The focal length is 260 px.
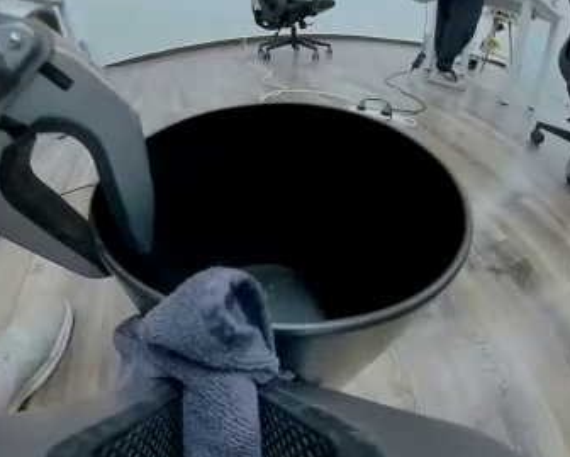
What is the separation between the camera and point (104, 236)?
0.112m

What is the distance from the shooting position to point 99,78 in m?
0.082

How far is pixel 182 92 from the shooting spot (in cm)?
126.8

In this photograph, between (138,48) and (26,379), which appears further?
(138,48)

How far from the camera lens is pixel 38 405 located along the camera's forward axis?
0.194 m

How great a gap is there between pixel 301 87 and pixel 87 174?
1.066 metres

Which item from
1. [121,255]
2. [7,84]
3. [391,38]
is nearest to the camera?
[7,84]

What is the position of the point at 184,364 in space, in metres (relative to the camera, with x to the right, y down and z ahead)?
(-0.036, 0.051, 0.082)

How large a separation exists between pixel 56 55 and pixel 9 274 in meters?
0.575

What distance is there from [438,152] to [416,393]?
0.729 meters

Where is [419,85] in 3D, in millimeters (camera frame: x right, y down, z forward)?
(863, -871, 1487)

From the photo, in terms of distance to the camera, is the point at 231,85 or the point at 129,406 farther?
the point at 231,85

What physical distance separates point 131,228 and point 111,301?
0.310m

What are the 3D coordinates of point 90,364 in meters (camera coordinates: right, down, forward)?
(-0.258, 0.188, 0.256)

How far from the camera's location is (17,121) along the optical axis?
68 millimetres

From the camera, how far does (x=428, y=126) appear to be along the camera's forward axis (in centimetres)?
93.8

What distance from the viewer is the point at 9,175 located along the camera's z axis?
0.076 m

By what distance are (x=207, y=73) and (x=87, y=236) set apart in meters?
1.910

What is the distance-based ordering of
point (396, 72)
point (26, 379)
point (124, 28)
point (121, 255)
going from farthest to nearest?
point (124, 28) → point (396, 72) → point (26, 379) → point (121, 255)

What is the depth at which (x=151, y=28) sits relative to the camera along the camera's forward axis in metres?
2.528

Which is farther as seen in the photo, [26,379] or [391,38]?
[391,38]

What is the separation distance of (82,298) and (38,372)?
0.473 ft

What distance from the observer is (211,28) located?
110.78 inches
